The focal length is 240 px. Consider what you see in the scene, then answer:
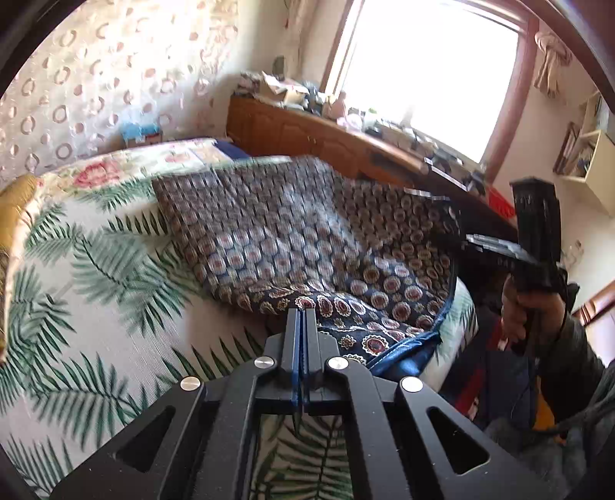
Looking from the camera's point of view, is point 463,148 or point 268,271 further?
point 463,148

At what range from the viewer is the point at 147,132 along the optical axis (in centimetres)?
132.5

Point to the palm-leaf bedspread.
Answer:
(96, 307)

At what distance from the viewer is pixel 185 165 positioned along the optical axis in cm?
92.3

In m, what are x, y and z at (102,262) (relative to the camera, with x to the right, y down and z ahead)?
(-0.198, 0.002, 0.176)

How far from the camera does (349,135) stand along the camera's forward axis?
1.220 metres

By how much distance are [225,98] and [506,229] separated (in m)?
2.221

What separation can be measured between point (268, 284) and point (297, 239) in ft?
0.258

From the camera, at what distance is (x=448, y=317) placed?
25.3 cm

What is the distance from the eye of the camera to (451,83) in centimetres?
101.9

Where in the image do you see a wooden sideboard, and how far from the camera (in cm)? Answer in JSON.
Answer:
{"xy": [327, 139], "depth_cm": 132.1}

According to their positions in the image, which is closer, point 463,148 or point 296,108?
point 463,148

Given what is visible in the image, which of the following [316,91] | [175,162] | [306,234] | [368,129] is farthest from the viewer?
[316,91]

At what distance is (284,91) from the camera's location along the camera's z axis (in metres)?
1.429

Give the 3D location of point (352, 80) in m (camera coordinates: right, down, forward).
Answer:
(0.393, -1.403, 1.452)

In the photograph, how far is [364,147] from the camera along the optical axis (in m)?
1.196

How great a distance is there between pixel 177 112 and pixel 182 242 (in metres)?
1.980

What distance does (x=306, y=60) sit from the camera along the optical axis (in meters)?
1.523

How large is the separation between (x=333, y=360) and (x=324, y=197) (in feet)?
0.951
